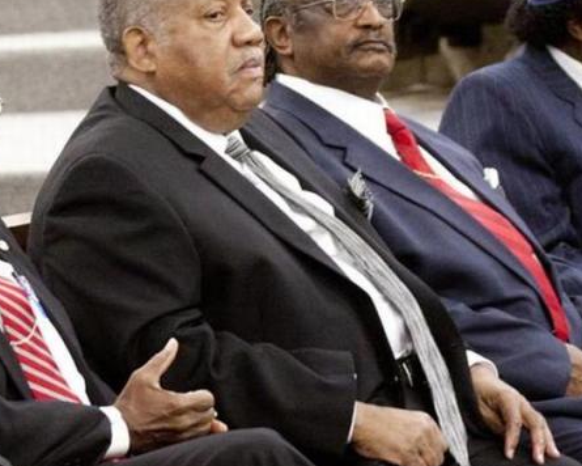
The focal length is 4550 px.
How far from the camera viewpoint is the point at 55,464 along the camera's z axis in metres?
5.93

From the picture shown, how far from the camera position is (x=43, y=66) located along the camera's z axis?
1200 centimetres

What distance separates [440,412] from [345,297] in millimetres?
222

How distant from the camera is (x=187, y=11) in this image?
685 centimetres

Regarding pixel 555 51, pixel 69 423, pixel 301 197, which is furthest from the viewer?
pixel 555 51

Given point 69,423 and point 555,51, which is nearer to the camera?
point 69,423

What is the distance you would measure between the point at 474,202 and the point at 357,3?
1.31 ft

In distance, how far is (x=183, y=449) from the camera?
19.6ft

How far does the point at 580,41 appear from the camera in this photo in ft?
27.0

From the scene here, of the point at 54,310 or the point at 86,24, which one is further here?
the point at 86,24

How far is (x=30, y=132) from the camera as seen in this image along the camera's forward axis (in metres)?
11.5

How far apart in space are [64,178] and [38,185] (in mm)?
4109

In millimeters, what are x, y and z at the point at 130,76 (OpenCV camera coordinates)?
(-245, -238, 6914)

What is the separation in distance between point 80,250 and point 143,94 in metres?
0.39

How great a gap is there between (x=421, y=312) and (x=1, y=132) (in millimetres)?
4756

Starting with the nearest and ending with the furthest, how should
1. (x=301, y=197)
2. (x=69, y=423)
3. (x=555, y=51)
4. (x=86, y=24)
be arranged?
(x=69, y=423), (x=301, y=197), (x=555, y=51), (x=86, y=24)

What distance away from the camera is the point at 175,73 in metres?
6.84

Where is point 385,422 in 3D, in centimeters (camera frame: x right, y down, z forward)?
(13, 27, 650)

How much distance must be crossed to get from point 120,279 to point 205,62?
484 millimetres

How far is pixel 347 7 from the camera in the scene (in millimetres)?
7469

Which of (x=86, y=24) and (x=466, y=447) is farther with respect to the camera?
(x=86, y=24)

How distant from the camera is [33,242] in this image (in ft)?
22.0

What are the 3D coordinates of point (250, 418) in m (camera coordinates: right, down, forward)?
(-0.06, 0.26, 6.41)
